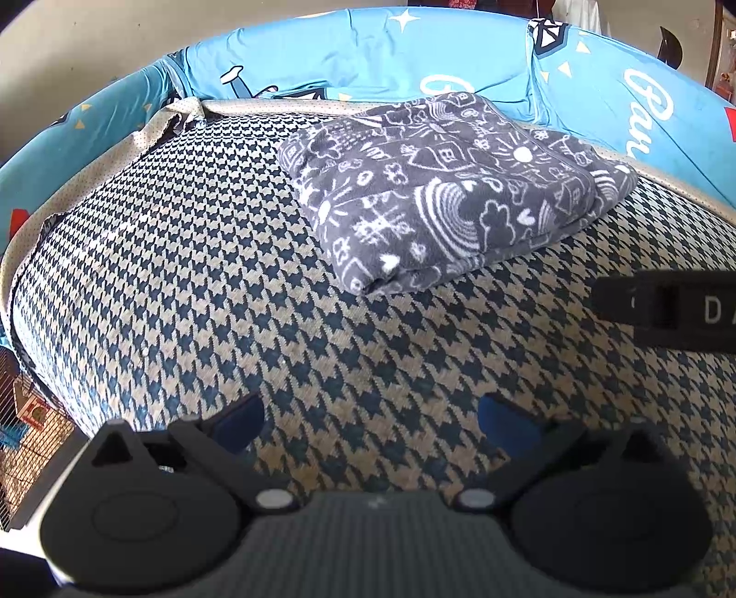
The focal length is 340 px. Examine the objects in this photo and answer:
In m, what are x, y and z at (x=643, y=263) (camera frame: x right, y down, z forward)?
(0.250, -0.051, 0.245)

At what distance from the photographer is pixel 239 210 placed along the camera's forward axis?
1.085 ft

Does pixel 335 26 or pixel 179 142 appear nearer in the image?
pixel 335 26

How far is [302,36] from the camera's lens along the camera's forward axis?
413 mm

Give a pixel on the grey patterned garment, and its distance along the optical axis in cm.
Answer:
(453, 193), 20.1 cm

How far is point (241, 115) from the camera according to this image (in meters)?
0.50

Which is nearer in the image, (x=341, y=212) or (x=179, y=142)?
(x=341, y=212)

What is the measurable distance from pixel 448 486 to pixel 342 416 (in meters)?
0.07

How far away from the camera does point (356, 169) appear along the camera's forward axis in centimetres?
23.2

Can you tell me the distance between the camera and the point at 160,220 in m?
0.34

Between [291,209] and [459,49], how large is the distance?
0.33 metres

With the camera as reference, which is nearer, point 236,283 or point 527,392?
point 527,392

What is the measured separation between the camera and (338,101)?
0.45m

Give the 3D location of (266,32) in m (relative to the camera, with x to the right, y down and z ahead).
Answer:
(-0.192, -0.503, 0.425)

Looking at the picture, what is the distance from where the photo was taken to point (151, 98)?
476mm

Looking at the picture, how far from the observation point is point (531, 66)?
1.080 feet

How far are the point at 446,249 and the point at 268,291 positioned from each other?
139 millimetres

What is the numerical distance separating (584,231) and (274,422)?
0.30 meters
